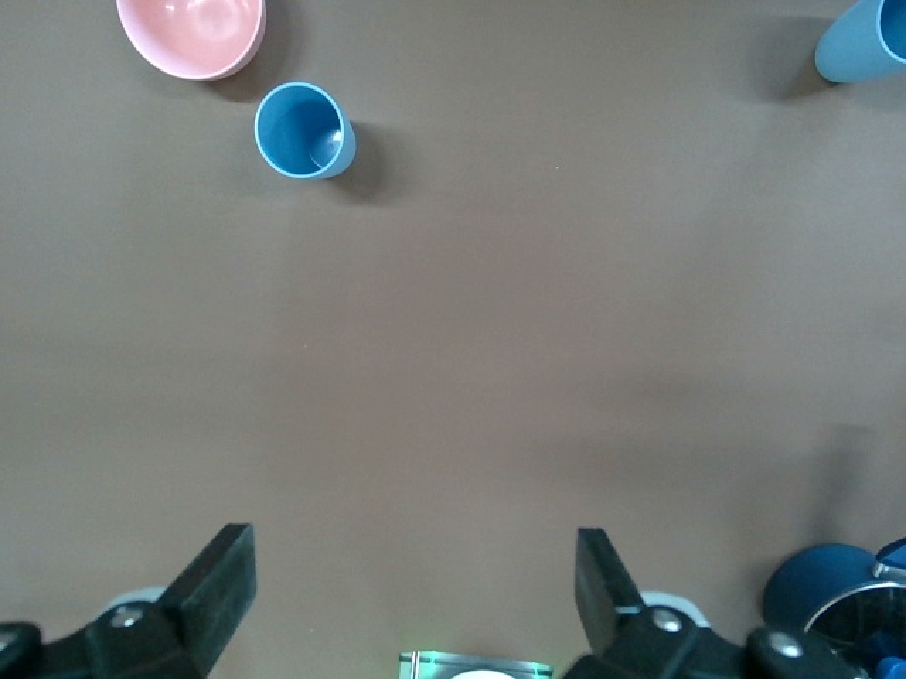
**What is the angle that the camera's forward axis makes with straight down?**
~12 degrees

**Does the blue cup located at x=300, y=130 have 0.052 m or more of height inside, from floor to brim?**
yes

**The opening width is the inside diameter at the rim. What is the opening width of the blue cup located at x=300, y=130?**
~0.071 m

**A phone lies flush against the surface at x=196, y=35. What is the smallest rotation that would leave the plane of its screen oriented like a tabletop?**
~10 degrees

